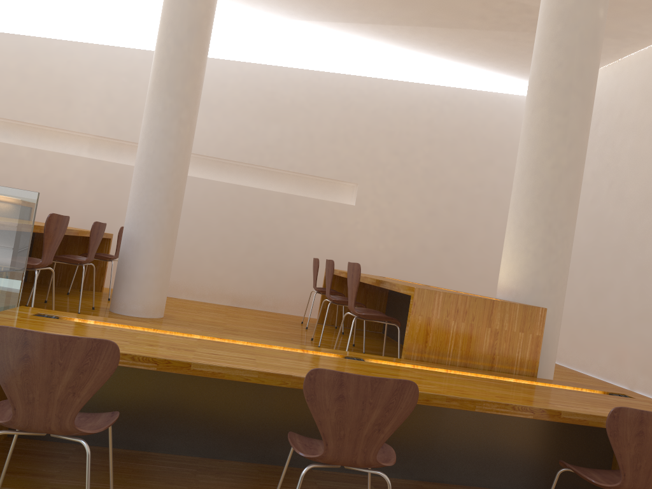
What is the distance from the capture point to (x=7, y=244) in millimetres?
2659

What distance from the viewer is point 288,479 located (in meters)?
2.66

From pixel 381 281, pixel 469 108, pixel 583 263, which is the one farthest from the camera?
pixel 469 108

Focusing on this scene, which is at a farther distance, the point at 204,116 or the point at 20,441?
the point at 204,116

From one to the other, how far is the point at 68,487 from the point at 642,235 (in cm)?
484

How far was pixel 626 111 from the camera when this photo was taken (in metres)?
5.53

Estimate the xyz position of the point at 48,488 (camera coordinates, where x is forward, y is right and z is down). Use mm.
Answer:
(2186, -1074, 946)

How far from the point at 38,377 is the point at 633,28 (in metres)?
5.46

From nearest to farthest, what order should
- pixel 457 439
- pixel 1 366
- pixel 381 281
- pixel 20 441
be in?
1. pixel 1 366
2. pixel 20 441
3. pixel 457 439
4. pixel 381 281

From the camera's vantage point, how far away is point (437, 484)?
9.55 feet

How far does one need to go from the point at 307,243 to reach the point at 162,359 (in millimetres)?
4578

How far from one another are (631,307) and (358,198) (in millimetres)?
3062

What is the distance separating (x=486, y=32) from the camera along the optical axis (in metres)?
5.66

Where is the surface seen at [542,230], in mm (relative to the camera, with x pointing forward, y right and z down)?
(3565, 1369, -90)

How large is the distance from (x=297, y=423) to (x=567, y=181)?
2.24m

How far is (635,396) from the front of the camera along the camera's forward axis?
9.64ft

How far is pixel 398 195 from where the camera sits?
6.74 m

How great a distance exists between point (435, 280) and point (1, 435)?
5100mm

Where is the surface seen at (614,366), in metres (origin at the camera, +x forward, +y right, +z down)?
(5.09, 2.60, 1.10)

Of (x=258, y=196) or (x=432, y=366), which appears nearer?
(x=432, y=366)

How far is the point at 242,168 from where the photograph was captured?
6683 millimetres

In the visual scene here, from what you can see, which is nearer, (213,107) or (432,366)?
(432,366)

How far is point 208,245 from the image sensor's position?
21.0 ft
